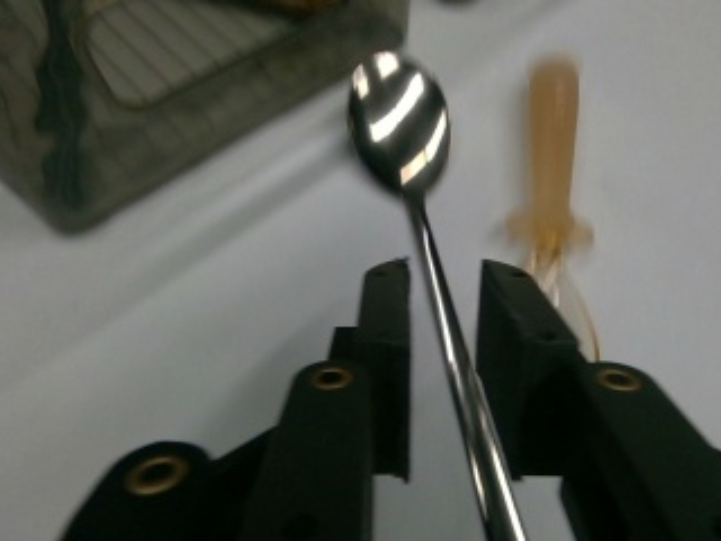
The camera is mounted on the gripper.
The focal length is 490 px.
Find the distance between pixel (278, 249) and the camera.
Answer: About 0.157 m
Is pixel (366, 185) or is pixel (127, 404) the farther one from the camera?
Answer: Pixel (366, 185)
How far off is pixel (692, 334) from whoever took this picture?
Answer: About 0.139 m
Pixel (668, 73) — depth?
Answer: About 0.194 m
